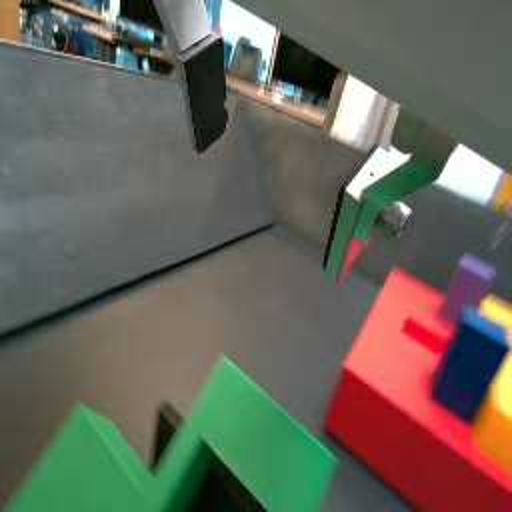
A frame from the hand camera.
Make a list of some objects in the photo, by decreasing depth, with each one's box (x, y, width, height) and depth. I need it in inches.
- yellow block: [480, 296, 32, 50]; 13.5 in
- purple block: [440, 254, 56, 70]; 13.0 in
- red block: [326, 270, 186, 242]; 9.2 in
- blue block: [432, 306, 76, 116]; 8.7 in
- green plastic object: [6, 358, 330, 154]; 5.5 in

